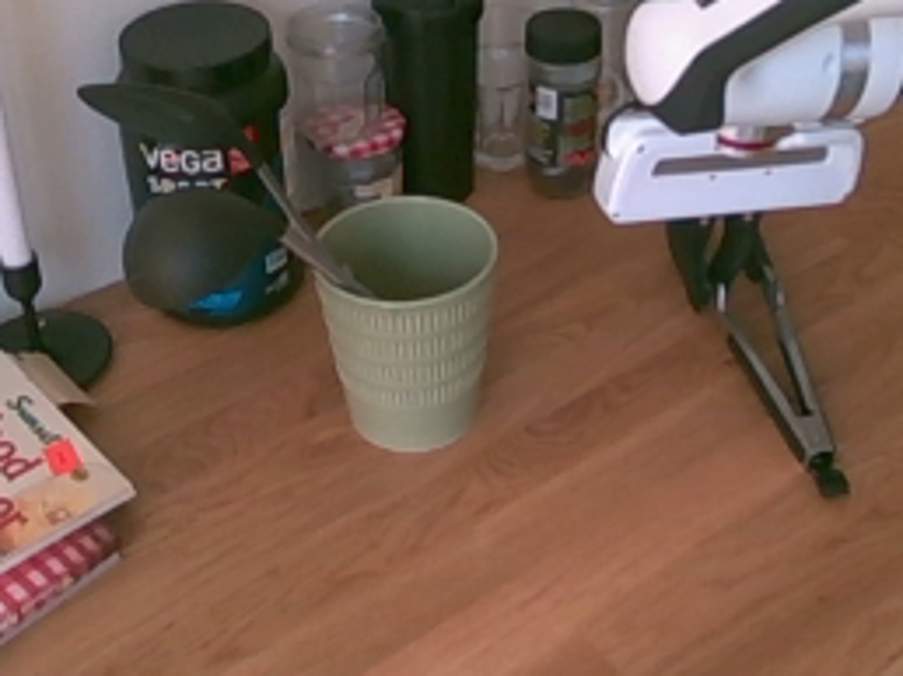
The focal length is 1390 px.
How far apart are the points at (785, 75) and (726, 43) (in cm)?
7.3
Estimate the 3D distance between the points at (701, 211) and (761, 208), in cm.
4.8
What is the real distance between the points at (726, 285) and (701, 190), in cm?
10.4
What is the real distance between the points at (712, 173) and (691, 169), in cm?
1.6
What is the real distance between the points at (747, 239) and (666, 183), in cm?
9.9
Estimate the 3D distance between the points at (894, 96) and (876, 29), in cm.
4.5
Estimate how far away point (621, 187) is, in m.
0.982
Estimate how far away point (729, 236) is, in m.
1.054
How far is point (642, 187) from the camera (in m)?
0.987
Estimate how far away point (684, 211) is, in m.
1.008
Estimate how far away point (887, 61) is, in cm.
83.2
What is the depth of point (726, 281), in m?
1.066
